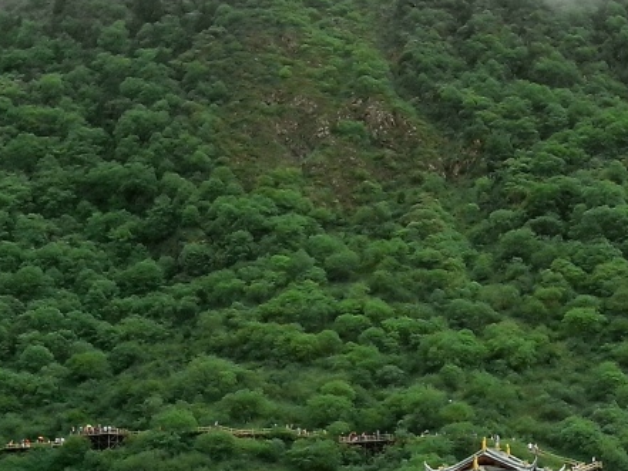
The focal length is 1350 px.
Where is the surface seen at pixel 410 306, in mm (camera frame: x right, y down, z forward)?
(5422, 3998, 75510)

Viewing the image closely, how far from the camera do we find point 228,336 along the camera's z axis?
73.3m

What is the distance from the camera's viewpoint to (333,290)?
77306 millimetres

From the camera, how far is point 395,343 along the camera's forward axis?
72.3m

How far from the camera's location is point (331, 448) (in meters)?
63.5

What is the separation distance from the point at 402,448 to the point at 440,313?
13.0 metres

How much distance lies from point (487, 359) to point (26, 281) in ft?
91.0

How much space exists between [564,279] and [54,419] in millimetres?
29359

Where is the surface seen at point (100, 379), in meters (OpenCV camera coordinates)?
(-11.37, 7.73, 74.04)

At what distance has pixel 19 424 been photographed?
229 ft

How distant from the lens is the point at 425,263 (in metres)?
79.4

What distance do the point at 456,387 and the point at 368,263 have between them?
1292 cm

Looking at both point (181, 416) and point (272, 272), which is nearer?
point (181, 416)

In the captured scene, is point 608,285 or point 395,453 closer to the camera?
point 395,453

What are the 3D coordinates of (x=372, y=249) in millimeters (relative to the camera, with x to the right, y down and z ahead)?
(3465, 851, 80031)

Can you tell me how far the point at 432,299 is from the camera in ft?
252

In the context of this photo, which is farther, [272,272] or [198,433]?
[272,272]

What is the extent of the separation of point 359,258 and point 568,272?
12.4 metres

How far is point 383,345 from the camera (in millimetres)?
72467

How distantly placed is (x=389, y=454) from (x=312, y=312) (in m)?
12.4

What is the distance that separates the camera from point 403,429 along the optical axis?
65698mm
